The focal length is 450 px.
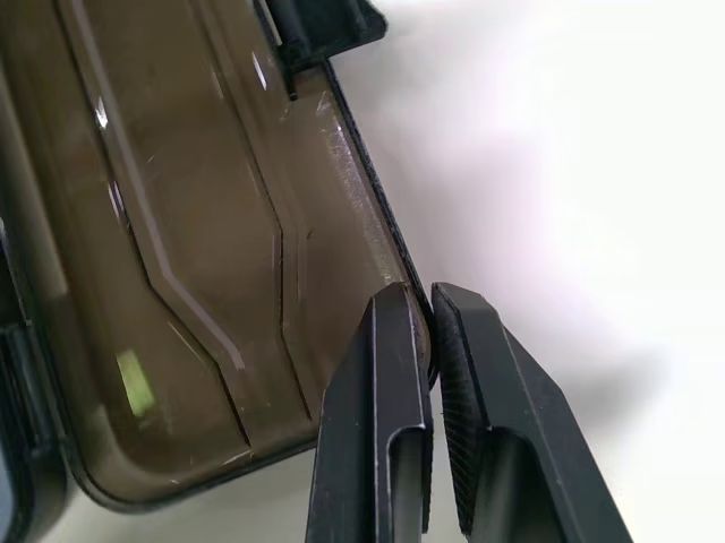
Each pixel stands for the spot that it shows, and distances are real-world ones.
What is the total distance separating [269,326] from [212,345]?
1.4 cm

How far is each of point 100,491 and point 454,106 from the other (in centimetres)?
13.4

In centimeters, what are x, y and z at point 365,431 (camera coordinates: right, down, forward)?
(0.1, 2.2, 6.0)

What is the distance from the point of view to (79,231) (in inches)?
4.12

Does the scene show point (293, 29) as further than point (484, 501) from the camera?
Yes

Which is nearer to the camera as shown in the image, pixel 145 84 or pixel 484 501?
pixel 484 501

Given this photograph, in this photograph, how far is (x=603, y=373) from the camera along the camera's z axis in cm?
12.6

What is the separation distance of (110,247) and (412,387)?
8.1 centimetres

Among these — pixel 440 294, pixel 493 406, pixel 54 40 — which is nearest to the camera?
pixel 493 406

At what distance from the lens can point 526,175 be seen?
0.454 ft

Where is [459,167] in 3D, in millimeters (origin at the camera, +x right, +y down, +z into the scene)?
(30, -30, 131)

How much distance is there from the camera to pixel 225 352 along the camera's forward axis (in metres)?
0.101

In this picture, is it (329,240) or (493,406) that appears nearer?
(493,406)

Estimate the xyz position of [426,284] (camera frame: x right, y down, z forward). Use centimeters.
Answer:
(1.8, 0.3, 11.5)

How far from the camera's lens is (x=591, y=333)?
0.129m

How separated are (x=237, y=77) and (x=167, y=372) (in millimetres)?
74

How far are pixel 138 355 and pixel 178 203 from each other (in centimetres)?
3.7

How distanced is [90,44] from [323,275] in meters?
0.084

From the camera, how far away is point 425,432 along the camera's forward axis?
2.37 inches

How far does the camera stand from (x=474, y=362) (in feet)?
0.222

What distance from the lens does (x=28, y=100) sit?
0.108 meters

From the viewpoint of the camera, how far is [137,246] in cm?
10.5

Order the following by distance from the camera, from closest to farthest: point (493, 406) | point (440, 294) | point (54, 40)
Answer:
point (493, 406) < point (440, 294) < point (54, 40)
